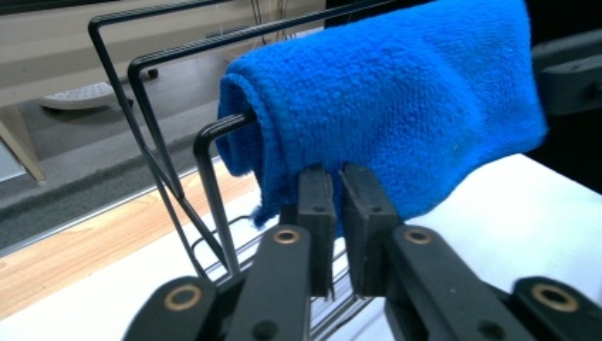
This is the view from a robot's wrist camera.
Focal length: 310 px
Query: How far from the camera would you say the spot at x=378, y=95 is, in millimeters?
Result: 116
Query: In this picture, how far from the camera is the blue cloth seen at x=396, y=107, in millimeters?
Result: 120
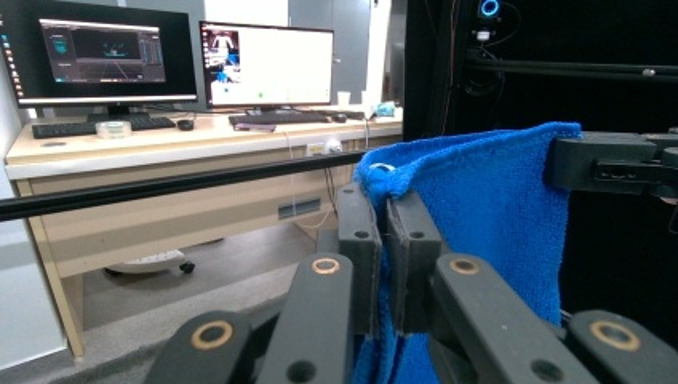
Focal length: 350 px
Query: How far from the camera would you say the blue towel seen at x=482, y=216 is, in millimeters?
Result: 165
Query: In this picture, how far from the camera is the spot at x=175, y=287, in millimeters?
Result: 1618
